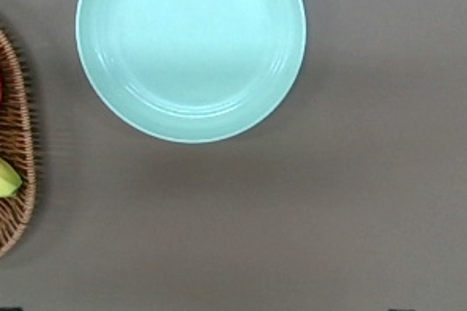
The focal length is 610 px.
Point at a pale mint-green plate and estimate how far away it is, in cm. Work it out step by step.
Position in the image: (190, 10)
Edges: (76, 29), (305, 29)
Apparent size = 305 − 76 = 229 px
Physical size ≈ 19.7 cm
Distance = focal length × physical size / apparent size = 610 × 19.7 / 229 = 52.5 cm
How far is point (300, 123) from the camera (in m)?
0.570
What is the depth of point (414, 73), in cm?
55.9
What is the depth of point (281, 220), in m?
0.593
